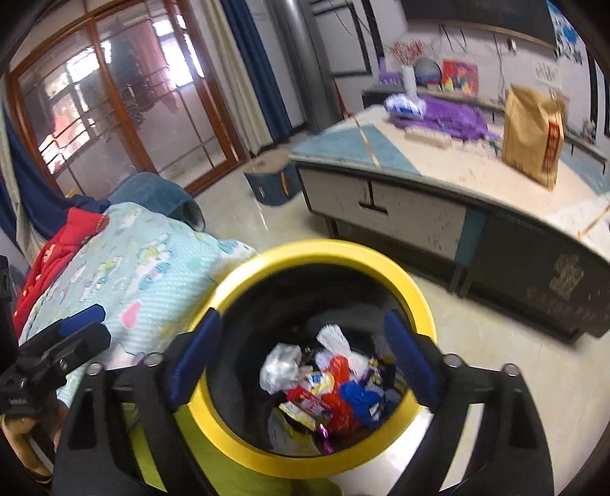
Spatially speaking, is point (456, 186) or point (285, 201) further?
point (285, 201)

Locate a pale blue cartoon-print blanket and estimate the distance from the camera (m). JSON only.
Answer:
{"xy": [145, 267], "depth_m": 0.262}

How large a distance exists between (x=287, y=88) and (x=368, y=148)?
1835 millimetres

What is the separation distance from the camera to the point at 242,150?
2037 mm

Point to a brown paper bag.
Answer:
[534, 134]

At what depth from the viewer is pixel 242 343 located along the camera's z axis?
30.5 centimetres

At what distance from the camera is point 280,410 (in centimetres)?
32.5

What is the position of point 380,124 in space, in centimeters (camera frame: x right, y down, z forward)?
(31.1, -50.9, 81.1)

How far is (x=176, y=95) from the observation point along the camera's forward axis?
4.800 ft

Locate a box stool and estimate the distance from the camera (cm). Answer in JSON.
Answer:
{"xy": [271, 183], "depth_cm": 123.9}

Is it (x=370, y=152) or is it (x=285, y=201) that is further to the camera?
(x=285, y=201)

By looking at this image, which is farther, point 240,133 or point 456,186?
point 240,133

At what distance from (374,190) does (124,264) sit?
63.4cm

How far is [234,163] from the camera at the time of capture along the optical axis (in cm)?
210.7

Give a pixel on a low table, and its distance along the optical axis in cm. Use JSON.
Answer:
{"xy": [439, 179], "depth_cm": 47.0}

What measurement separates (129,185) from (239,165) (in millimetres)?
1146

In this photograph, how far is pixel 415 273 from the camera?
776mm

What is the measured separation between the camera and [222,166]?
203.7 centimetres

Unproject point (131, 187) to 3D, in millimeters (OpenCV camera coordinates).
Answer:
(-1006, -371, 1066)

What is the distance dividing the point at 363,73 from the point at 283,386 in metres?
2.377

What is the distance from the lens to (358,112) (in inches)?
81.12
